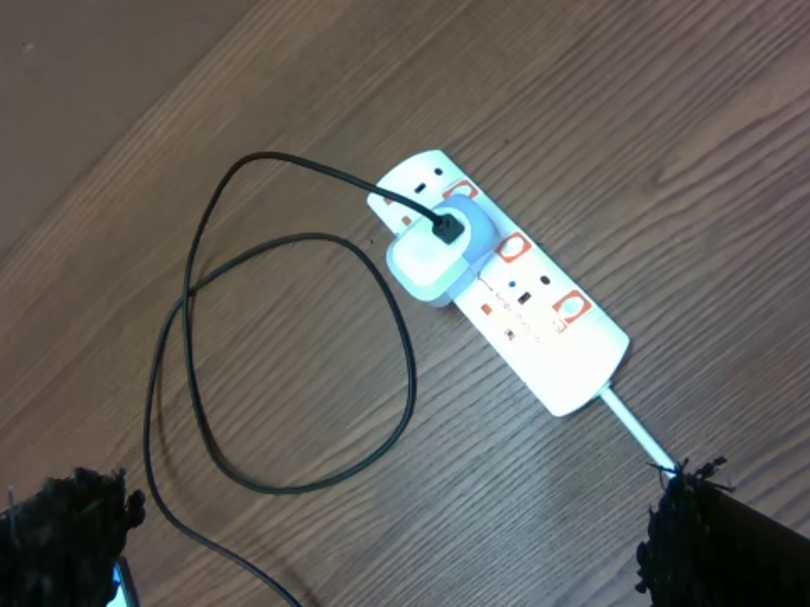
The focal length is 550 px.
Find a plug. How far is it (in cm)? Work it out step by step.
Location: (439, 252)
Edge pixels: (405, 285), (486, 214)
Span in pixels = sqrt((486 - 405)^2 + (285 - 214)^2) = 108 px
True span ≈ 6.6 cm
Depth = focal length * true span / span in pixels = 550 * 6.6 / 108 = 33.6 cm
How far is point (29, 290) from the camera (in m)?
0.54
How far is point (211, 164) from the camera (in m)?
0.49
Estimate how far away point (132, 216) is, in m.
0.51
